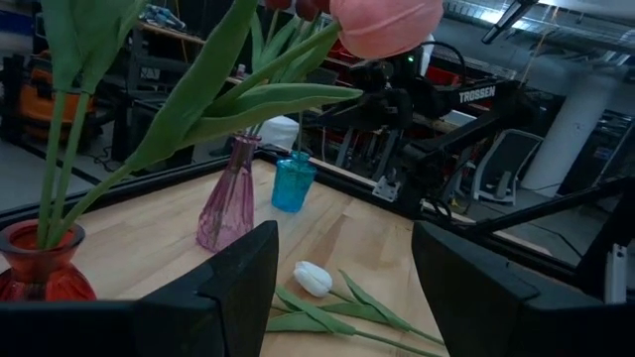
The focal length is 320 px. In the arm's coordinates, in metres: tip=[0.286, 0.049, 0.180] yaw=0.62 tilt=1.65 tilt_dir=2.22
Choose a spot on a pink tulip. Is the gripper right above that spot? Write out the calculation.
Pink tulip: pixel (387, 25)
Going straight down, the gripper lands: below the picture
Error right in the picture ≈ -0.008 m
Error up in the picture ≈ 0.033 m
Picture right, in the arm's axes = (cos(yaw), sin(yaw)) = (cos(0.62), sin(0.62)) = (0.814, 0.581)
Picture up, in the arm's axes = (-sin(yaw), cos(yaw)) = (-0.581, 0.814)
Move = error right * picture right + error up * picture up = -0.008 * (0.814, 0.581) + 0.033 * (-0.581, 0.814) = (-0.026, 0.022) m
Target = tip + move = (0.286, 0.049) + (-0.026, 0.022) = (0.260, 0.071) m
Length of the move = sqrt((-0.026)^2 + 0.022^2) = 0.034 m
Lined up (within 0.02 m)? 0.034 >= 0.02, so no
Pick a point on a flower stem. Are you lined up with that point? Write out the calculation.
Flower stem: pixel (61, 94)
Going straight down, the gripper lands: below the picture
Error right in the picture ≈ -0.163 m
Error up in the picture ≈ 0.086 m
Picture right, in the arm's axes = (cos(yaw), sin(yaw)) = (cos(0.62), sin(0.62)) = (0.814, 0.581)
Picture up, in the arm's axes = (-sin(yaw), cos(yaw)) = (-0.581, 0.814)
Move = error right * picture right + error up * picture up = -0.163 * (0.814, 0.581) + 0.086 * (-0.581, 0.814) = (-0.183, -0.025) m
Target = tip + move = (0.286, 0.049) + (-0.183, -0.025) = (0.103, 0.024) m
Length of the move = sqrt((-0.183)^2 + (-0.025)^2) = 0.185 m
Lined up (within 0.02 m)? 0.185 >= 0.02, so no
